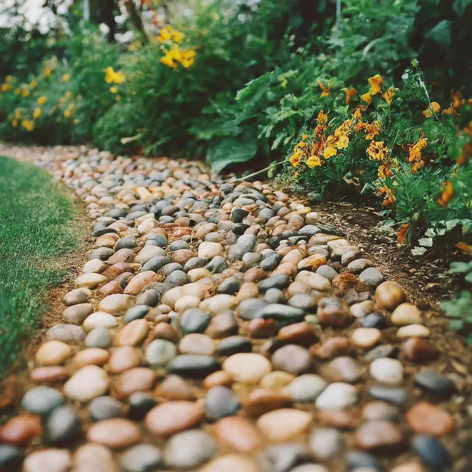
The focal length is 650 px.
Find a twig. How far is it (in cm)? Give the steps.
Location: (261, 170)
Endpoints: (233, 181), (289, 159)
Apparent span = sqrt((289 - 233)^2 + (181 - 159)^2) = 60 px
True span: about 14.1 cm
Distance = focal length * true span / apparent span = 650 * 14.1 / 60 = 152.8 cm
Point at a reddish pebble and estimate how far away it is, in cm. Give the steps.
Location: (238, 434)
Endpoints: (217, 422), (261, 446)
Apparent span = sqrt((261 - 217)^2 + (446 - 422)^2) = 50 px
True span: about 6.5 cm
Distance = focal length * true span / apparent span = 650 * 6.5 / 50 = 84.5 cm
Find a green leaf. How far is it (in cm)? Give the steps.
Location: (231, 153)
Endpoints: (207, 160), (256, 144)
Apparent span = sqrt((256 - 207)^2 + (160 - 144)^2) = 52 px
True span: about 13.0 cm
Distance = focal length * true span / apparent span = 650 * 13.0 / 52 = 162.5 cm
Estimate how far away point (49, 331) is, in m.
0.991
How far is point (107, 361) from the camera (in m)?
0.953
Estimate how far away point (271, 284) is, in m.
1.040
